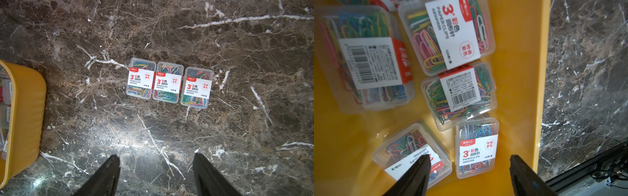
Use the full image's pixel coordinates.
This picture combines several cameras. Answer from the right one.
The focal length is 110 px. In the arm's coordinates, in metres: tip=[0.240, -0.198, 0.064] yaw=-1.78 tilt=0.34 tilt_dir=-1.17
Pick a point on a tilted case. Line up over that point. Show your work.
Tilted case: pixel (409, 152)
Spot straight below the gripper: (462, 140)
Offset right in the image ≈ -0.053 m
Offset up in the image ≈ -0.004 m
Image right, in the arm's axes = (cos(yaw), sin(yaw)) = (cos(-1.78), sin(-1.78)) = (-0.208, -0.978)
Image up, in the arm's axes = (-sin(yaw), cos(yaw)) = (0.978, -0.208)
Move = offset right * image right + offset up * image up = -0.053 * (-0.208, -0.978) + (-0.004) * (0.978, -0.208) = (0.007, 0.053) m
New position = tip + move = (0.240, -0.198) + (0.007, 0.053) = (0.247, -0.145) m
Distance to move = sqrt(0.007^2 + 0.053^2) = 0.053 m
Already lined up (within 0.02 m)? 0.053 >= 0.02, so no
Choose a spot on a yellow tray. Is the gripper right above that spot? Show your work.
Yellow tray: pixel (526, 76)
Spot straight below the gripper: (462, 140)
Offset right in the image ≈ 0.045 m
Offset up in the image ≈ 0.066 m
Image right, in the arm's axes = (cos(yaw), sin(yaw)) = (cos(-1.78), sin(-1.78)) = (-0.208, -0.978)
Image up, in the arm's axes = (-sin(yaw), cos(yaw)) = (0.978, -0.208)
Move = offset right * image right + offset up * image up = 0.045 * (-0.208, -0.978) + 0.066 * (0.978, -0.208) = (0.055, -0.058) m
New position = tip + move = (0.240, -0.198) + (0.055, -0.058) = (0.295, -0.256) m
Distance to move = sqrt(0.055^2 + (-0.058)^2) = 0.080 m
Lined up (within 0.02 m)? 0.080 >= 0.02, so no
